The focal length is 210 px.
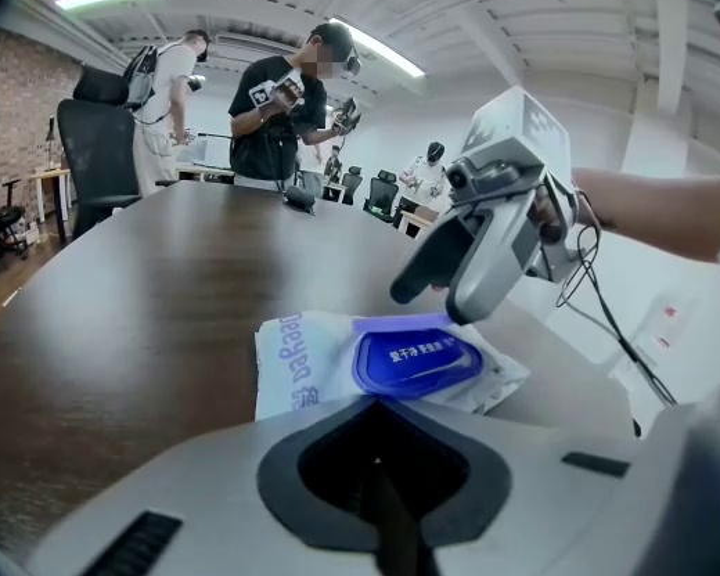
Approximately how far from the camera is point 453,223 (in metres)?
0.163

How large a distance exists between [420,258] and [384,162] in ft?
13.838

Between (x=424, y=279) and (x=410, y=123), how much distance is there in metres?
4.065

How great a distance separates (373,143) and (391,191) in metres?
1.466

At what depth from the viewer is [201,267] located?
0.708ft

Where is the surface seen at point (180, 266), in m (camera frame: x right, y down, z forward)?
(-0.211, -0.026, 0.204)

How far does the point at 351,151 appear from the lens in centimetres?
461.9

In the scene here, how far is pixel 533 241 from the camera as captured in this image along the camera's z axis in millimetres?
102

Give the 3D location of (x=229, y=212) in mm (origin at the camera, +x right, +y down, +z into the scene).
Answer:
(-294, -169, 415)

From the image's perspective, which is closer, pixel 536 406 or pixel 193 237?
pixel 536 406

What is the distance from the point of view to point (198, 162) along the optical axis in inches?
55.22

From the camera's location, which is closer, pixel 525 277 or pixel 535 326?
pixel 535 326

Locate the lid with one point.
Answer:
[420,359]

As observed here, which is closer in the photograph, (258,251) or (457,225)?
(457,225)

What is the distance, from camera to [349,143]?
15.283 feet

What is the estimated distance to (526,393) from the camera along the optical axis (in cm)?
17.0

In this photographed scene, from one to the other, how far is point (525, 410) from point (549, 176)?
0.206 meters

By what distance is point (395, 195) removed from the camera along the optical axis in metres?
3.475
